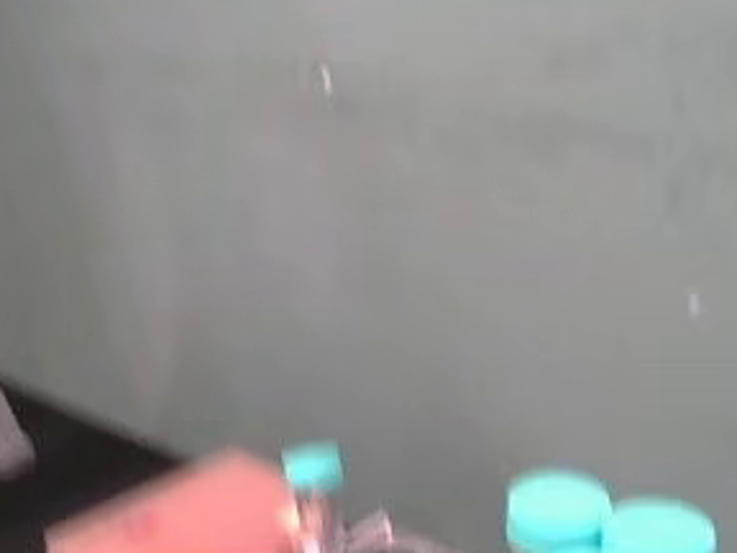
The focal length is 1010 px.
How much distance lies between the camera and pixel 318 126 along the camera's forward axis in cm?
85.0

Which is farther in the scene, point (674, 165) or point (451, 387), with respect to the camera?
point (451, 387)

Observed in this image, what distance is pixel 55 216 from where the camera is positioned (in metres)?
1.19

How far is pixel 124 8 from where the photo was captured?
0.96 meters

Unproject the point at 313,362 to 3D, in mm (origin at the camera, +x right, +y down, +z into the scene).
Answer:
(-53, 83, 960)

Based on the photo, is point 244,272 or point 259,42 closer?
point 259,42

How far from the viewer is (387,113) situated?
79.4 centimetres

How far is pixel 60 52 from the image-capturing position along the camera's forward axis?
105.8 centimetres

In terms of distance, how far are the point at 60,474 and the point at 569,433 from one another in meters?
0.43

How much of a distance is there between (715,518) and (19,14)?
849 millimetres

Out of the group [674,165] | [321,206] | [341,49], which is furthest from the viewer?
[321,206]

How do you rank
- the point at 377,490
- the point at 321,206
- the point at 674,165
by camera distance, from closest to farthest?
the point at 674,165 < the point at 321,206 < the point at 377,490

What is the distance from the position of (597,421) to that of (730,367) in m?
0.12

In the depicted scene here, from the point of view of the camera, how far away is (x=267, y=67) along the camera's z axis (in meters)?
0.86

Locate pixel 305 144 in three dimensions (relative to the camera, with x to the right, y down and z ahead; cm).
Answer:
(-5.4, -11.0, 86.6)

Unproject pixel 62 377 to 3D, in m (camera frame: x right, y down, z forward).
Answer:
(-0.411, 0.136, 1.328)

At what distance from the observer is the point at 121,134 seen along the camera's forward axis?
1.04 m

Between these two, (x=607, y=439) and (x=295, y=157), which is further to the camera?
(x=295, y=157)

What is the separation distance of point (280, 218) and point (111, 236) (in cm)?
28.9

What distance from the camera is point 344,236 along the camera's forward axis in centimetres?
87.3

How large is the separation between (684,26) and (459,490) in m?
0.44

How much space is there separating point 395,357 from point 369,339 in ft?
0.10

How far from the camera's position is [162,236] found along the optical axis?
1054 mm
